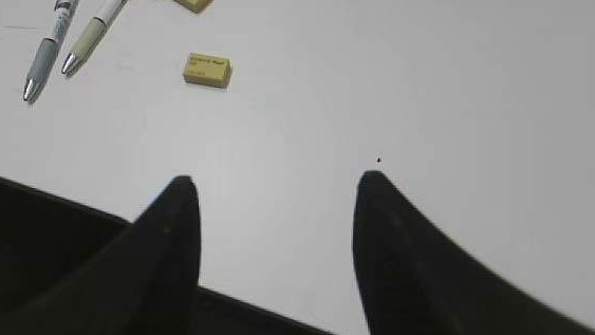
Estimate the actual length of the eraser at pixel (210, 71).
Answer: roughly 3.2cm
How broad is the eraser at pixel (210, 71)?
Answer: roughly 2.2cm
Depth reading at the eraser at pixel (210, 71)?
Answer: roughly 37.4cm
